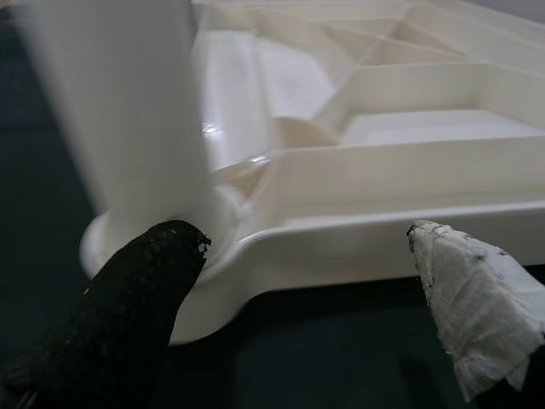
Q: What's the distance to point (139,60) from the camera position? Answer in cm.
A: roughly 7.4 centimeters
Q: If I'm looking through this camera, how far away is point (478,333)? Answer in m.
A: roughly 0.070 meters
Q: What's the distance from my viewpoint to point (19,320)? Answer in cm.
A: roughly 13.5 centimeters
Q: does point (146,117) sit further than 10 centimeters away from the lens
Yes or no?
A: no
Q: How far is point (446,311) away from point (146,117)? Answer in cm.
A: roughly 8.3 centimeters
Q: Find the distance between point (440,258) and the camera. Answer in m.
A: roughly 0.085 meters
